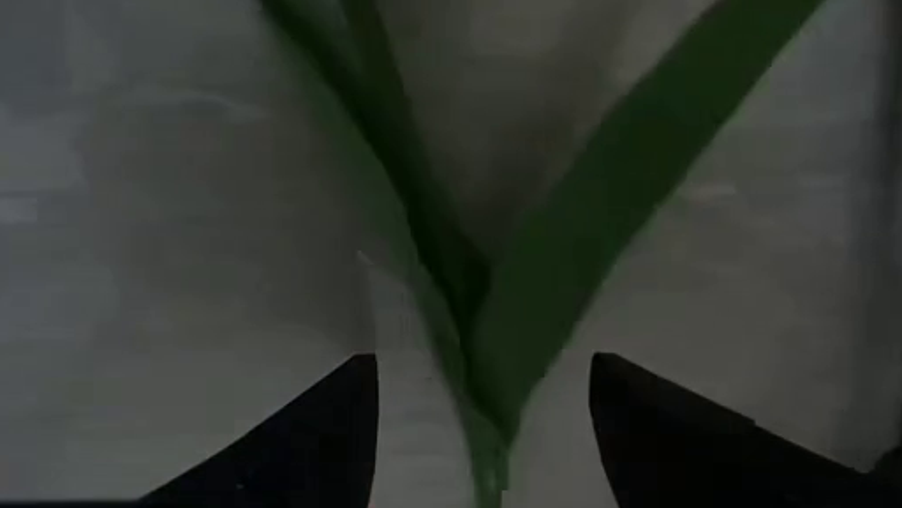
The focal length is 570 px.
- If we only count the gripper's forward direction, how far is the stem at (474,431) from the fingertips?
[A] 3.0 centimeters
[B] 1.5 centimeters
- [B] 1.5 centimeters
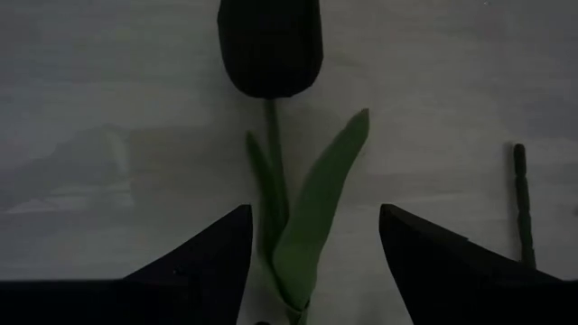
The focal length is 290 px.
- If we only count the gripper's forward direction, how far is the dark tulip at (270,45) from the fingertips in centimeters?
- 0.9 centimeters.
